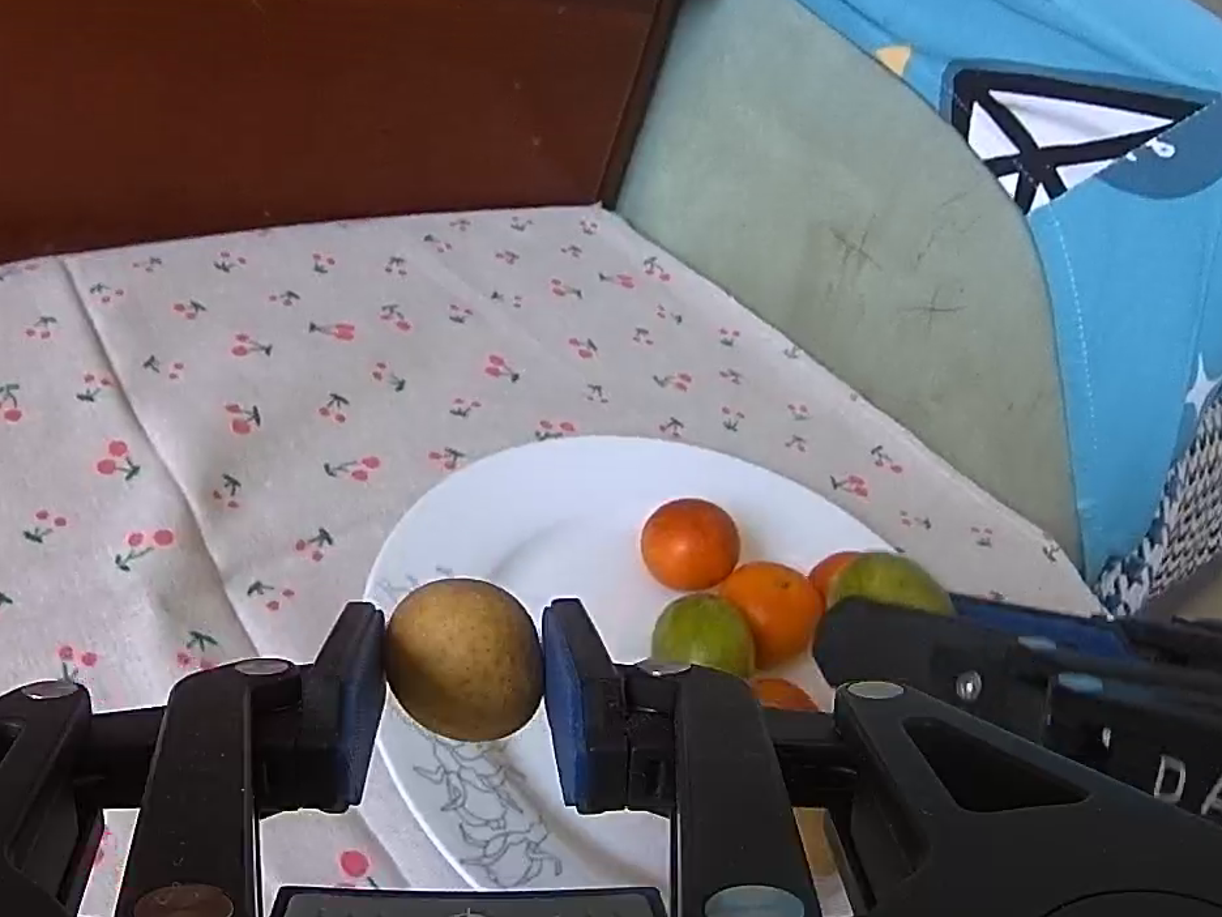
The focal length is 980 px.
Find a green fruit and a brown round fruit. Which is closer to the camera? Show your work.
Green fruit: at (703, 634), depth ≈ 25.5 cm
Brown round fruit: at (465, 660), depth ≈ 13.7 cm
Depths: 13.7 < 25.5
Closer to the camera: brown round fruit
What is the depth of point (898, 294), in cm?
40.3
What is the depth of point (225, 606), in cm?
26.0
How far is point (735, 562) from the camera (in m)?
0.292
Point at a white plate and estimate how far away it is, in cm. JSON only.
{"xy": [550, 500], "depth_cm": 31.6}
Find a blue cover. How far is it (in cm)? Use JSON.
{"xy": [1059, 115], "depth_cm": 32.0}
